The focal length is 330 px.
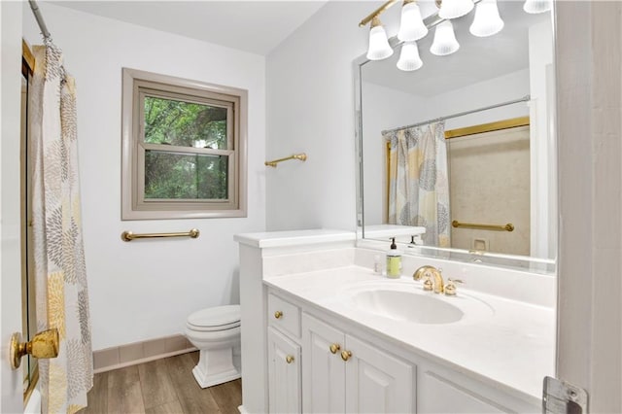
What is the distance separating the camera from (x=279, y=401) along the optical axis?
1397 millimetres

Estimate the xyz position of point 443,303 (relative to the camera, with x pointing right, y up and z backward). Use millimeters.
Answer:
(467, -340, -1165)

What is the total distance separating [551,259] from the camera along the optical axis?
1.08 m

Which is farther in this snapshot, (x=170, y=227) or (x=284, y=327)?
(x=170, y=227)

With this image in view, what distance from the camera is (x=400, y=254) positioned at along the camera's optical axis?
156 centimetres

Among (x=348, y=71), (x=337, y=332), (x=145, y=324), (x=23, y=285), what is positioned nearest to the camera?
(x=337, y=332)

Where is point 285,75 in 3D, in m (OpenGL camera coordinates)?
(-0.19, 1.00, -2.50)

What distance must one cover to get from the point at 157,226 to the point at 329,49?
5.51 ft

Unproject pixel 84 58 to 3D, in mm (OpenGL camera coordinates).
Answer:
(-1465, 957, -2137)

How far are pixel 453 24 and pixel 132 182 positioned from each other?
2154 mm

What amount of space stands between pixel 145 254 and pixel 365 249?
1576 mm

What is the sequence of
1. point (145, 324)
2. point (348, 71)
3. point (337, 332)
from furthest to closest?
1. point (145, 324)
2. point (348, 71)
3. point (337, 332)

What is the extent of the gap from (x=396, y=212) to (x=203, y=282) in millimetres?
1625

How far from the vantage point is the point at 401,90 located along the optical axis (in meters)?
1.61

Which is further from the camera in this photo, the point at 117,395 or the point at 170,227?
the point at 170,227

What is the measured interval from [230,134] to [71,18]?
1221 millimetres

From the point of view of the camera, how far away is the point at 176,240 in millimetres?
2436

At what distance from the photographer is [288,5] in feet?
6.84

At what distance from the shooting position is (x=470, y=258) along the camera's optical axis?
4.28 feet

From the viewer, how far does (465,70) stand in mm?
1349

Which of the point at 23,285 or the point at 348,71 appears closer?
the point at 23,285

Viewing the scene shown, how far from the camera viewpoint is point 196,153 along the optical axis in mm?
2578

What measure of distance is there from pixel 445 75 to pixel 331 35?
87 centimetres
